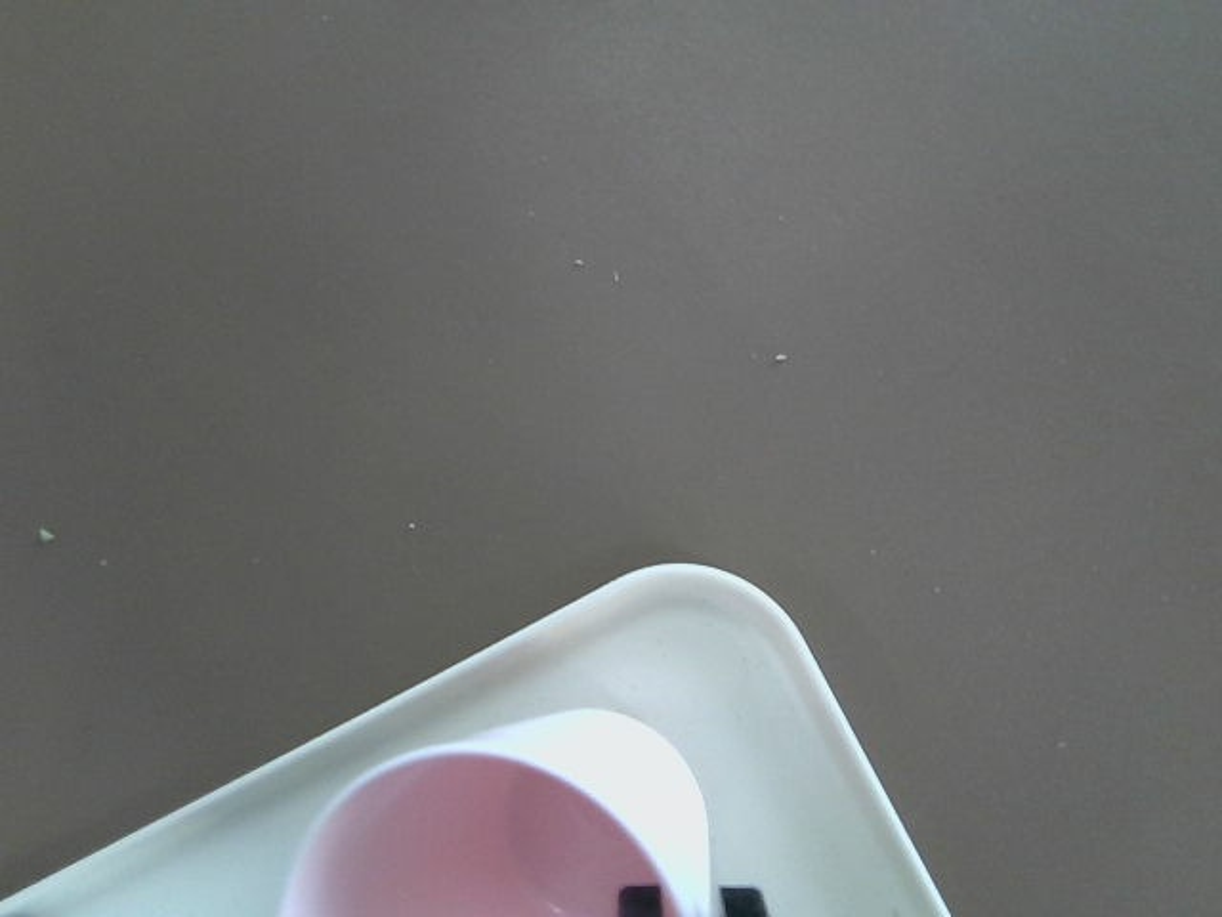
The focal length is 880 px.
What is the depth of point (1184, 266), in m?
0.235
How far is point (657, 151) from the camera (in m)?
0.250
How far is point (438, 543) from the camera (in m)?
0.242
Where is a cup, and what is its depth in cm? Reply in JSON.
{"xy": [541, 816], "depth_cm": 22.0}
